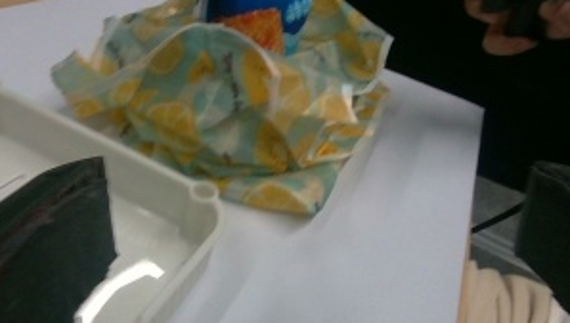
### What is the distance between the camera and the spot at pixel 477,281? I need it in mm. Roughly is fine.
362

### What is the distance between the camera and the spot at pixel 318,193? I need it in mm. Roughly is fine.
278

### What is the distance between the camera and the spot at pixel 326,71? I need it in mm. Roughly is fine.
362

